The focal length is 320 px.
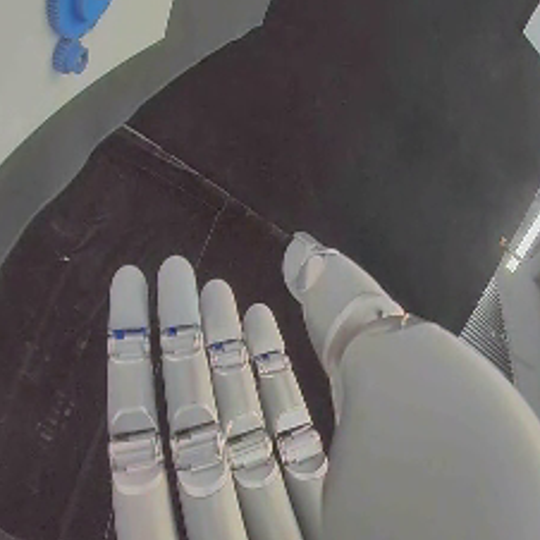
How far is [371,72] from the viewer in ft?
2.871

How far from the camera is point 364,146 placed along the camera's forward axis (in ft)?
3.052

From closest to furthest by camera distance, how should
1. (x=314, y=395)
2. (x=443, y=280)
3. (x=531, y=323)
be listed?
(x=314, y=395), (x=443, y=280), (x=531, y=323)

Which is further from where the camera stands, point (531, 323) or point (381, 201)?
point (531, 323)

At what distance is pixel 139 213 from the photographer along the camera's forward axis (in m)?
0.876

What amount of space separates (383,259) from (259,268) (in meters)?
0.405

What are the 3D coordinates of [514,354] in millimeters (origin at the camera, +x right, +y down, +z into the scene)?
(1441, 356, 1502)

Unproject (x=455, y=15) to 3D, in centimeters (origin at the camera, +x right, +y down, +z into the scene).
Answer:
(50.5, -67.4, 80.8)

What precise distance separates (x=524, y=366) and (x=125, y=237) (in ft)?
6.863

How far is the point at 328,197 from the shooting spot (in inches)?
38.14

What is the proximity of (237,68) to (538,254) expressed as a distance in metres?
2.721

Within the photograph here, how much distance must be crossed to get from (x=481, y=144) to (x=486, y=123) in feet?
0.206

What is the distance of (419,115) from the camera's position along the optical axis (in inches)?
35.41

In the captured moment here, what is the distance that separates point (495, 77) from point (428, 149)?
0.323m

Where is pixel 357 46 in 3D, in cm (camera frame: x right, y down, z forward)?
(21.4, -52.8, 85.8)

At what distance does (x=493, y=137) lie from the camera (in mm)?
897

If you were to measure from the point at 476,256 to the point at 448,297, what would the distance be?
164 mm

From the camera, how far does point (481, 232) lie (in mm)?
981

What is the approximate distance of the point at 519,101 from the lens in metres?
0.853

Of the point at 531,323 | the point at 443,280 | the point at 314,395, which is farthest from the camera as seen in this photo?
the point at 531,323

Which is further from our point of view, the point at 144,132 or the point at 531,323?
the point at 531,323

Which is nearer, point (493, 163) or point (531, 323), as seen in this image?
point (493, 163)

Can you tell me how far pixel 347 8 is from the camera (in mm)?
830
